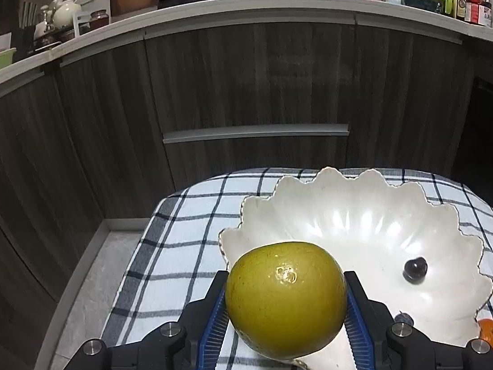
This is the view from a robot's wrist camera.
- Which of the two, the large yellow-green fruit near (x=284, y=289) or the white scalloped bowl near (x=372, y=224), is further from the camera?
1: the white scalloped bowl
2: the large yellow-green fruit
- 1
- Is the large yellow-green fruit near (x=284, y=289) more than 1 inch in width?
1: No
2: Yes
- 2
- Next, the distance between the large yellow-green fruit near (x=284, y=289) and the white scalloped bowl near (x=372, y=224).
1: 8 inches
2: 16 inches
3: 12 inches
4: 23 inches
- 3
